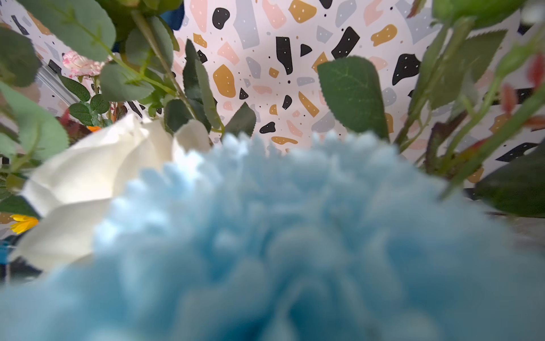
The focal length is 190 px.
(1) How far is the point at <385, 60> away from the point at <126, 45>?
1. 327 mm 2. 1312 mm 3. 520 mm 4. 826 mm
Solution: 1
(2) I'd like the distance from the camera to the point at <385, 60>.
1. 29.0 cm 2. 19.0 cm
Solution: 1
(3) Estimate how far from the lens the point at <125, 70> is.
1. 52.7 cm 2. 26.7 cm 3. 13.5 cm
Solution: 3
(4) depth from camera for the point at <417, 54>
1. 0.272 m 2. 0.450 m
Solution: 1
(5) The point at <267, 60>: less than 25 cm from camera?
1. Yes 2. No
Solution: 2
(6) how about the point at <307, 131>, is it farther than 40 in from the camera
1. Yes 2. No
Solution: 2
